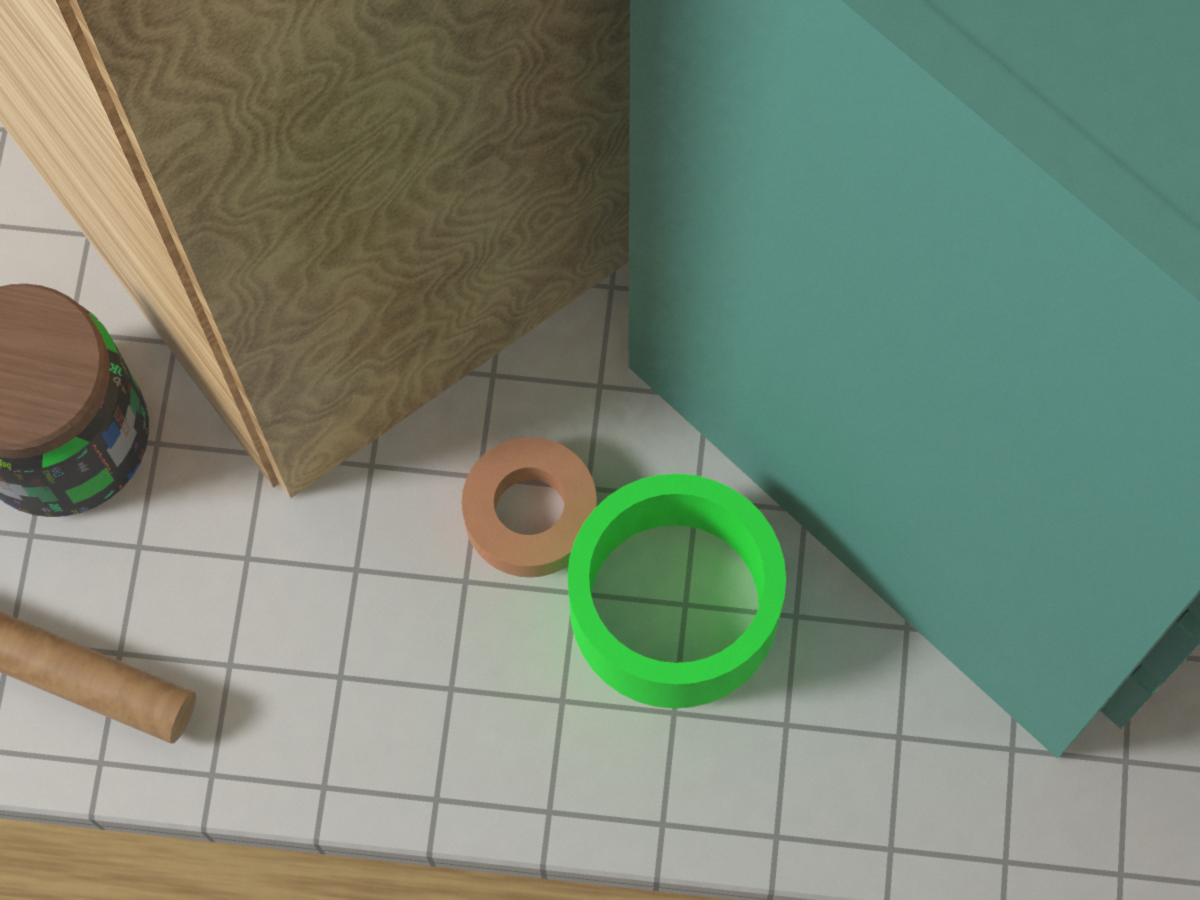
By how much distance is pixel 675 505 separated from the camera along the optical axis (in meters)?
1.092

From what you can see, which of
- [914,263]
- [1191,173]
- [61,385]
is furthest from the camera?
[61,385]

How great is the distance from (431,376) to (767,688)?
0.207 m

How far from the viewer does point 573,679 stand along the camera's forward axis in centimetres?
109.9

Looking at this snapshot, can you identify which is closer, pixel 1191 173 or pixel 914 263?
pixel 1191 173

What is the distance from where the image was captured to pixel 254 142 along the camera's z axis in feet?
2.698

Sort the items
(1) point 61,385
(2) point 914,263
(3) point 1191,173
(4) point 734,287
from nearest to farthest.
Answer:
(3) point 1191,173, (2) point 914,263, (4) point 734,287, (1) point 61,385

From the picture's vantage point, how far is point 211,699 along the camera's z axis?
1.097m

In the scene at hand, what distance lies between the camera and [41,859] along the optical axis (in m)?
2.025

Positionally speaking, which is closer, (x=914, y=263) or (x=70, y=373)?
(x=914, y=263)

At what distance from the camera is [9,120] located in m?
1.131

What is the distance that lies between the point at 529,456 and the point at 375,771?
157mm

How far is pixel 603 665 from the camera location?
1.069 meters

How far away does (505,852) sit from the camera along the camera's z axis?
107.4 centimetres

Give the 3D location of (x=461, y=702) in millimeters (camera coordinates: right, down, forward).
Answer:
(-62, 113, 1096)

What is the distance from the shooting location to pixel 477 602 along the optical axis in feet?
3.643

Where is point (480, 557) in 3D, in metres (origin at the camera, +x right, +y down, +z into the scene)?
(-0.054, 0.049, 1.117)

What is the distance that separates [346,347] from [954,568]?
0.875ft

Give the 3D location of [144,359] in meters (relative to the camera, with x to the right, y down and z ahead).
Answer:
(-0.213, -0.042, 1.149)

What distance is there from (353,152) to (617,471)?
0.965ft

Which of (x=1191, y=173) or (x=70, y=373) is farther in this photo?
(x=70, y=373)

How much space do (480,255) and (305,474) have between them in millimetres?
147

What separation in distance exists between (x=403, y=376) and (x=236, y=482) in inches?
3.93
